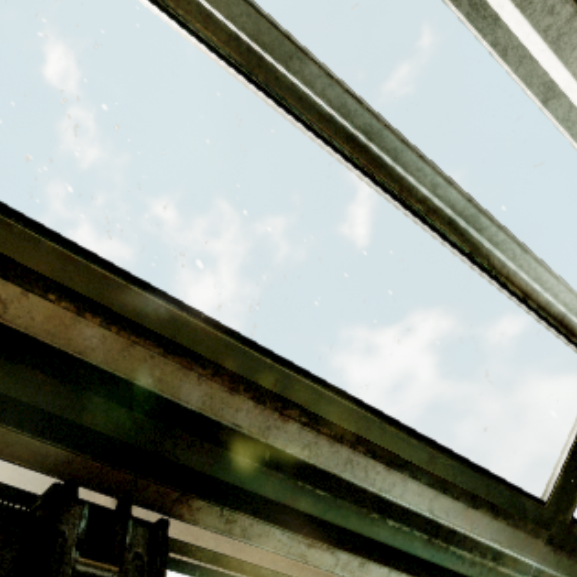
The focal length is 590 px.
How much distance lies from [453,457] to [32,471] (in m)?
1.40

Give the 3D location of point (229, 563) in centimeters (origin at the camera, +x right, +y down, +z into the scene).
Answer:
(-17, 80, 158)

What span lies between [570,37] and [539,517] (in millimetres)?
1657

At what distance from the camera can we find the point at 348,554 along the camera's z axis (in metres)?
1.80

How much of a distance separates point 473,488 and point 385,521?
1.31ft

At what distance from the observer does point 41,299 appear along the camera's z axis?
52.0 inches

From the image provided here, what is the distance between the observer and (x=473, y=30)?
1.63 metres

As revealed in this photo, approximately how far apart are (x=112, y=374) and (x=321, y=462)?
71 cm

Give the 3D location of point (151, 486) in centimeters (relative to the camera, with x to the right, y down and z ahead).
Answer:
(-36, 53, 146)

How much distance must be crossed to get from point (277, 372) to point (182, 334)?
31 cm

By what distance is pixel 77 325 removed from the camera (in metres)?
1.36

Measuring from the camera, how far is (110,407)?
1.40 meters

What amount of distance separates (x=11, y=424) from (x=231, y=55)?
3.43 ft

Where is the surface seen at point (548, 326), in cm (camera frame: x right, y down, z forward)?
(94, 16, 225)

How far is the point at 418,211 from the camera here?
1901 millimetres

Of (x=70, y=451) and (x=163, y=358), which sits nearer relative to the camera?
(x=70, y=451)

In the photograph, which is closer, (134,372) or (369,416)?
(134,372)

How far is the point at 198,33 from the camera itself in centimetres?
152

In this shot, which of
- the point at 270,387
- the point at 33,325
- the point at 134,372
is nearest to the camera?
the point at 33,325

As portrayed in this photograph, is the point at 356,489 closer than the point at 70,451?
No

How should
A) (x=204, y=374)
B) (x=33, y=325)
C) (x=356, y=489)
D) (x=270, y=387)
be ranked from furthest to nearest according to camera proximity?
(x=356, y=489), (x=270, y=387), (x=204, y=374), (x=33, y=325)

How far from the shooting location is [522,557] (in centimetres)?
224

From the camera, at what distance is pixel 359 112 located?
1.73 metres
